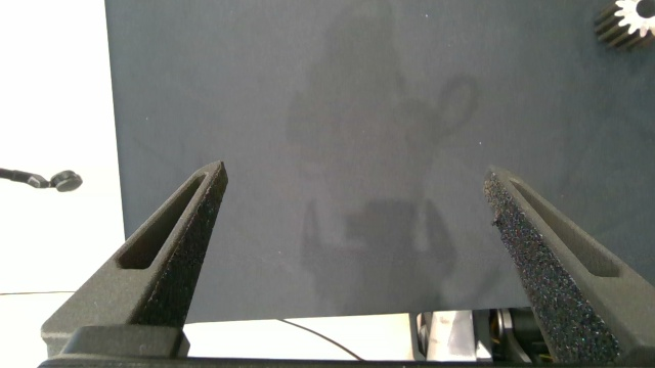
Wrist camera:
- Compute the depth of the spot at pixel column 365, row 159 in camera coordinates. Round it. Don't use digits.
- thirty centimetres
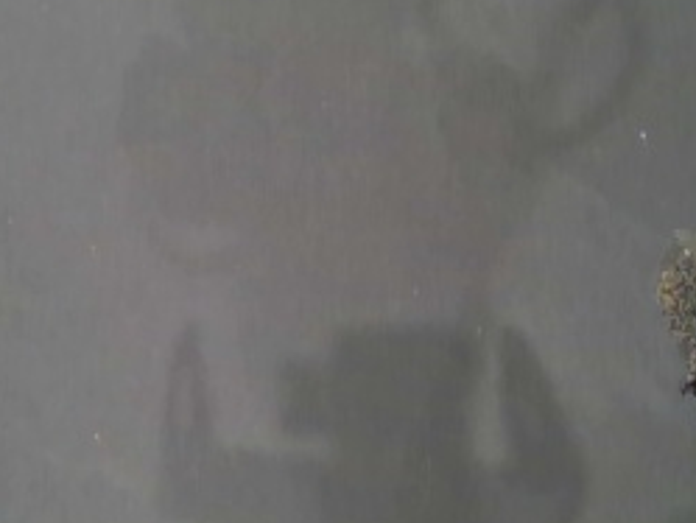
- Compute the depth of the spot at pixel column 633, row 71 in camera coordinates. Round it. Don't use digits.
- thirty centimetres
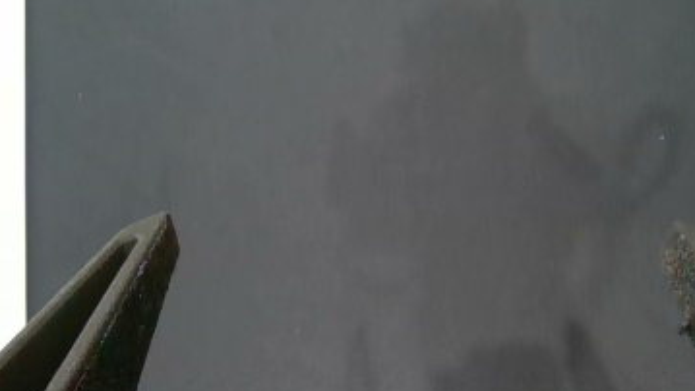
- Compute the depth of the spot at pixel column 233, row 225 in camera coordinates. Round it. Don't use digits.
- thirty-four centimetres
